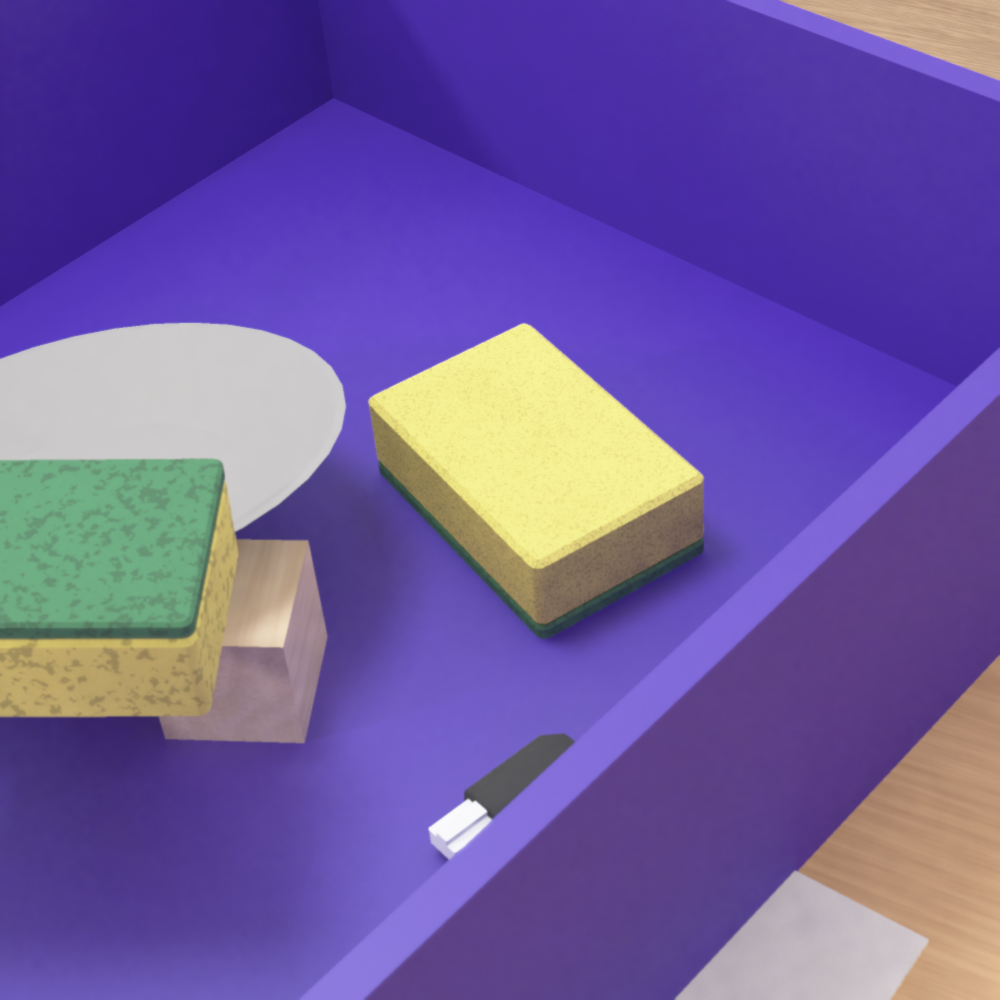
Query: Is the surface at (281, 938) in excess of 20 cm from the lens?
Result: yes
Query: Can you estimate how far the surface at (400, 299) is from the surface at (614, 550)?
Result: 18.0 cm
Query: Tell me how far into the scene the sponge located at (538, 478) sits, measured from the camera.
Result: 62.4 cm
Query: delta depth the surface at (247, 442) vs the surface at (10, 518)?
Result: 12.4 cm
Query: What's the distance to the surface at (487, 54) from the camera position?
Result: 76.8 cm
